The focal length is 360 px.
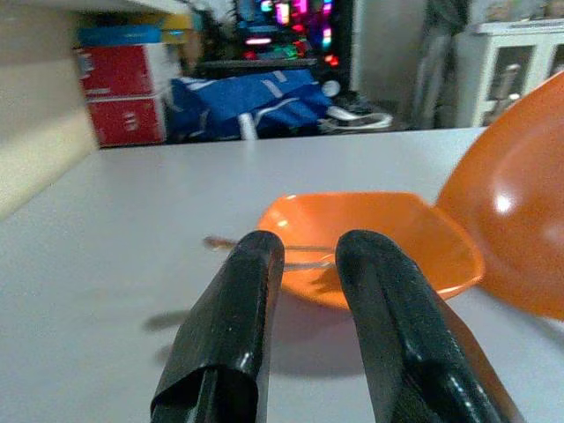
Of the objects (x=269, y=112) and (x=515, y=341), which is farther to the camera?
(x=269, y=112)

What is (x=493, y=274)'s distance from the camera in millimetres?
337

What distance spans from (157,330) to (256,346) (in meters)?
0.287

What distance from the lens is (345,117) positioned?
920mm

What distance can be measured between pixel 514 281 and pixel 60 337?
0.404 metres

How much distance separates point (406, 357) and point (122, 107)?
35.17 inches

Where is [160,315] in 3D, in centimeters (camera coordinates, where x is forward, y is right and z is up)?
(33.1, -11.3, -9.6)

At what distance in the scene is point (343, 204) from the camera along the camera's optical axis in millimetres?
399

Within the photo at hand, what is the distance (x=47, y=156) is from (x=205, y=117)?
0.331 metres

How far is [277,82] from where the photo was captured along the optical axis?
2.816 ft

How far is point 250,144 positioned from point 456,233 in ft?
1.813

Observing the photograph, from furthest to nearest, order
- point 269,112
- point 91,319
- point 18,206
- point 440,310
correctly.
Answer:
point 269,112, point 18,206, point 91,319, point 440,310

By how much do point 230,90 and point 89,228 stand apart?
0.476m

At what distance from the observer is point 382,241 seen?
0.290 feet

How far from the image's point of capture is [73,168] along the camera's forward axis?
27.64 inches

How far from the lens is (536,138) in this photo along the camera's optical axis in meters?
0.361

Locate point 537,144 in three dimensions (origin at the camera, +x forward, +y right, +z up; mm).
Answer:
(359, 254, 67)

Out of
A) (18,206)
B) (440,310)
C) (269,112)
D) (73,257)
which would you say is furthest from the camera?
(269,112)

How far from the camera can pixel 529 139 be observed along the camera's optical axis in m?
0.366

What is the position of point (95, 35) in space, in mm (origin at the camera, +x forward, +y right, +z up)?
(784, -412, 384)

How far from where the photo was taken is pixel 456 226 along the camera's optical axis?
0.332 metres

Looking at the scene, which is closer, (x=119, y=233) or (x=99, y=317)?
(x=99, y=317)

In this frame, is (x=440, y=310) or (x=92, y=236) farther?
(x=92, y=236)
